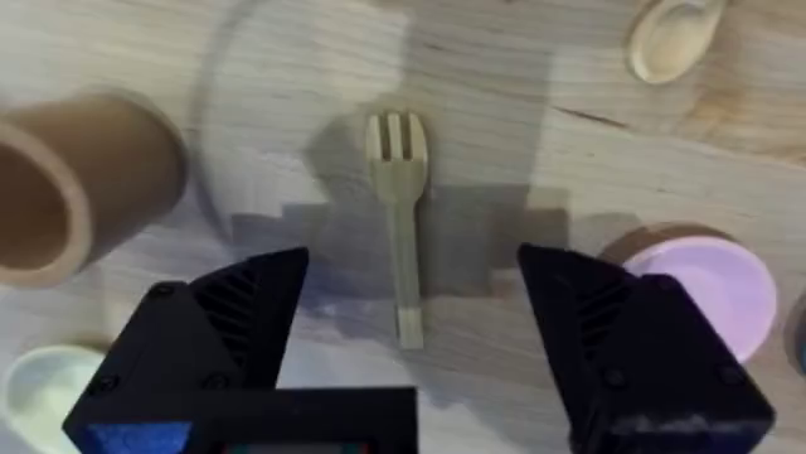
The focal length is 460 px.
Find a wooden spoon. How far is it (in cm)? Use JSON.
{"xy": [674, 37], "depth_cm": 17.2}
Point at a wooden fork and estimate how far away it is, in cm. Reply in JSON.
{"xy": [401, 208], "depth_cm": 19.6}
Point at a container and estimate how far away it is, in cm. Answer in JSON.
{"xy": [76, 189], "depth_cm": 14.5}
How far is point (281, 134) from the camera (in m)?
0.194
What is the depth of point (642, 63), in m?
0.176
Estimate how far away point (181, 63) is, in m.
0.185
